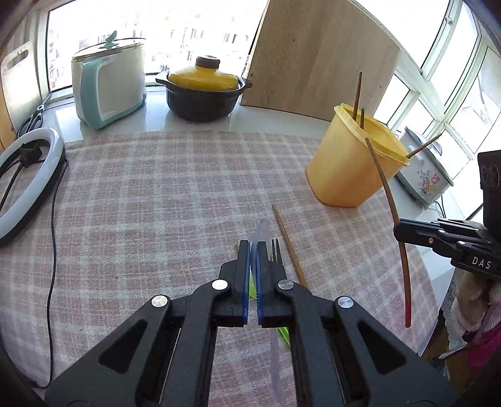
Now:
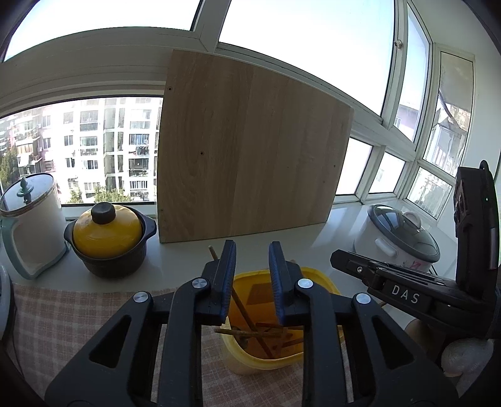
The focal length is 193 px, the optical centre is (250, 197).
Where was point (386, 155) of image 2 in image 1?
[418, 102]
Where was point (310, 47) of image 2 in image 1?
out of view
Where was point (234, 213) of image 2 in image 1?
[305, 94]
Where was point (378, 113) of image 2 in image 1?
[419, 65]
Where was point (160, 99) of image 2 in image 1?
out of view
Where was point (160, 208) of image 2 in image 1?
[251, 72]
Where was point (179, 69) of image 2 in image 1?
out of view
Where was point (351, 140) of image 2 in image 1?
[394, 76]
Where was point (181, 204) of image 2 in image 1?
[268, 74]
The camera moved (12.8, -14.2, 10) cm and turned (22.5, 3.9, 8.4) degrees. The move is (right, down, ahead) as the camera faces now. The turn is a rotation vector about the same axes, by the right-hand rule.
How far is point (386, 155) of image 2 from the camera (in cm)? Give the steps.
Same point in image 1: (418, 102)
Lens distortion: too large to triangulate
Depth: about 97.0 cm
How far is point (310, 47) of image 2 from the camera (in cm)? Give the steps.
Same point in image 1: out of view, so can't triangulate
Depth: about 45.7 cm
